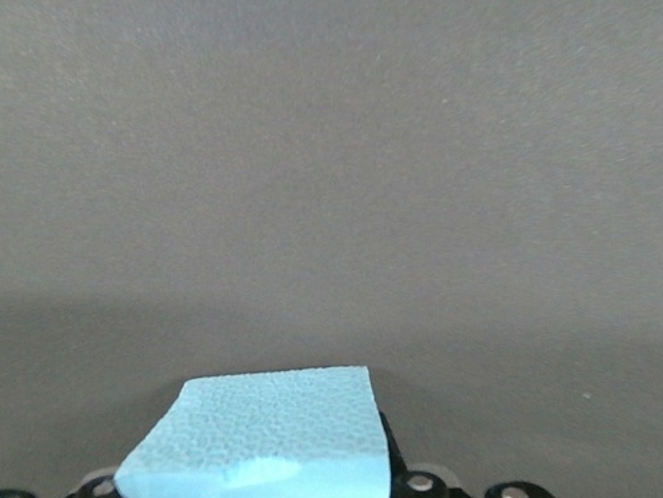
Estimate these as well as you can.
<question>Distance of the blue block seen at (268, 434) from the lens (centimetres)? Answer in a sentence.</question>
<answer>In this image, the depth of the blue block seen at (268, 434) is roughly 12.0 cm.</answer>
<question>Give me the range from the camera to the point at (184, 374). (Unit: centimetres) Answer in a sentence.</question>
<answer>The point at (184, 374) appears at a camera distance of 16.5 cm.</answer>
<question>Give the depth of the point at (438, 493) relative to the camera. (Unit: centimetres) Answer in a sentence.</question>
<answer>The distance between the camera and the point at (438, 493) comes out to 11.0 cm.</answer>
